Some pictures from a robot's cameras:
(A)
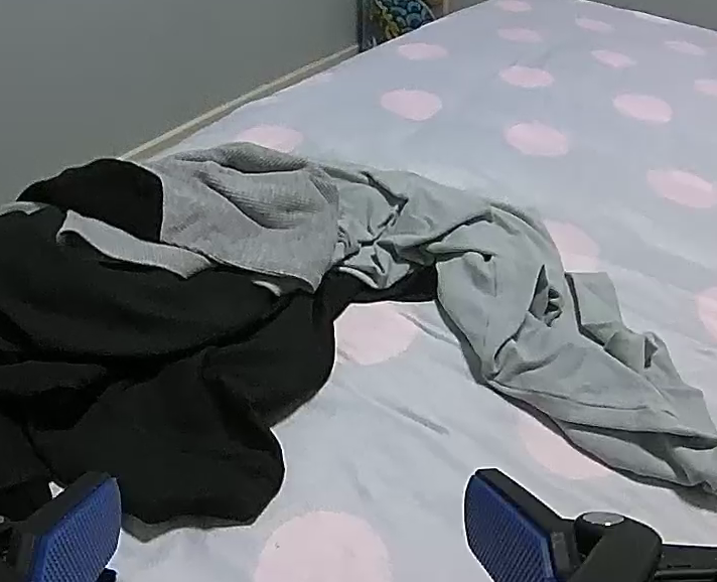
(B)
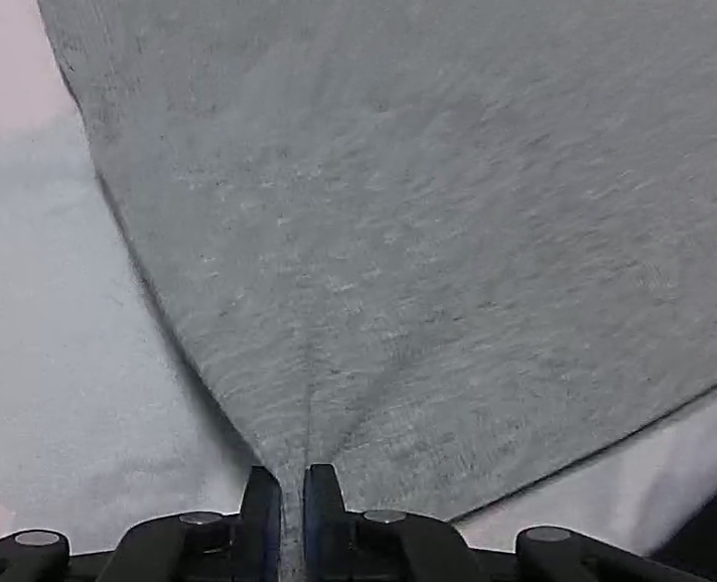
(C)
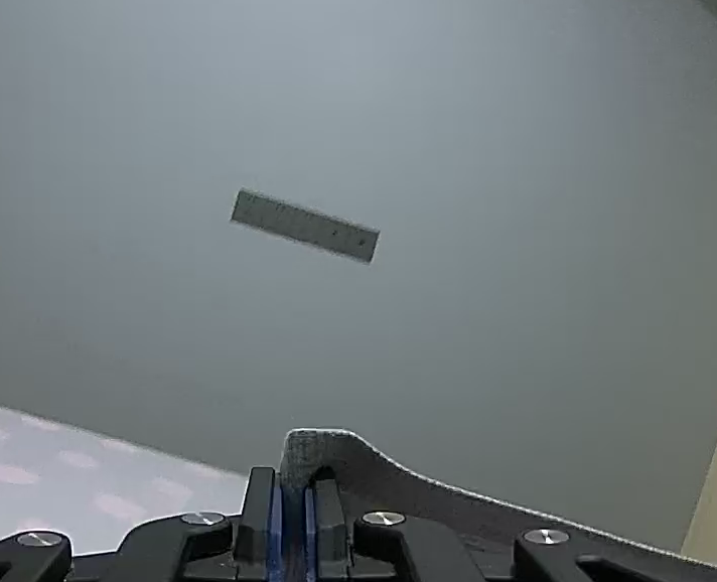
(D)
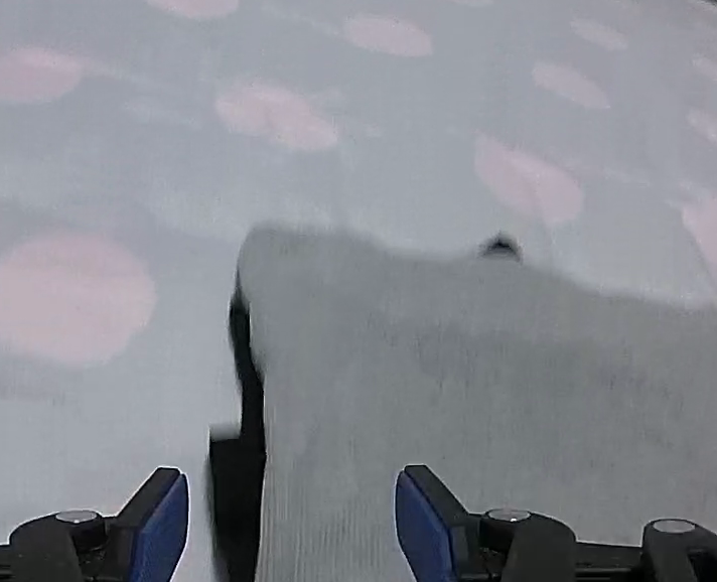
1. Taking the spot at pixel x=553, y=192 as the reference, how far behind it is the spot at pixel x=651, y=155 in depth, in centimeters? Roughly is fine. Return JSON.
{"estimate_cm": 7}
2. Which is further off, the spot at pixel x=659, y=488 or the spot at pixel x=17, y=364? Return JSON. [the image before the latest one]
{"estimate": "spot at pixel x=659, y=488"}
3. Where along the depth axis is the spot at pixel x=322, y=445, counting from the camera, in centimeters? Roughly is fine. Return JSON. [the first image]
{"estimate_cm": 36}
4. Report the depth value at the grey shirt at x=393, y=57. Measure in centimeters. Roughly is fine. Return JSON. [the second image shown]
{"estimate_cm": 23}
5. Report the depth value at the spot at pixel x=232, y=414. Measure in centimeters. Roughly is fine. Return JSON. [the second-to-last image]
{"estimate_cm": 198}
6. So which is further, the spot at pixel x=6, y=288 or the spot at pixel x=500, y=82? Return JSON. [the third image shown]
{"estimate": "spot at pixel x=500, y=82"}
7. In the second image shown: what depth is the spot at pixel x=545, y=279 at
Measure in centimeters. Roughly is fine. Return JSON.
{"estimate_cm": 21}
